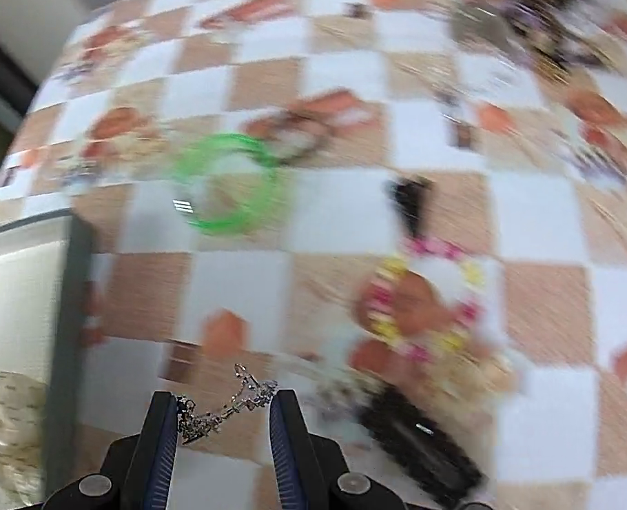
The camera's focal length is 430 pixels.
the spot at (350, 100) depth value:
31 centimeters
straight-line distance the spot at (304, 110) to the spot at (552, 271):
21 centimeters
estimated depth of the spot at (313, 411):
22 centimeters
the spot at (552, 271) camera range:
24 centimeters
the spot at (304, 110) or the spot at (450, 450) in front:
The spot at (450, 450)
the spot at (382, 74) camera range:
32 centimeters
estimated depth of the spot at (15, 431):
18 centimeters
